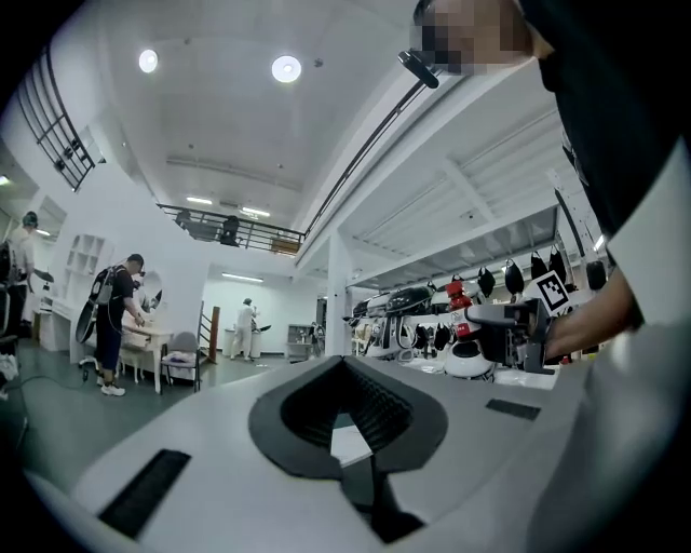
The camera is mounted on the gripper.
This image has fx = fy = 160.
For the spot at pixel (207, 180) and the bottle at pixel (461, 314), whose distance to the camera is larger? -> the spot at pixel (207, 180)
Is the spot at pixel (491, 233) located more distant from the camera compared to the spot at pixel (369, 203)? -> no
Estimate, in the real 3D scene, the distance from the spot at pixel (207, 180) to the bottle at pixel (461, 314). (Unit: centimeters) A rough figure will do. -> about 849 cm
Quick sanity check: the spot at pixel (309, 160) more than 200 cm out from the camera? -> yes
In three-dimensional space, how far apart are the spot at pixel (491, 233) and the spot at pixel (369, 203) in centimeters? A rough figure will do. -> about 129 cm
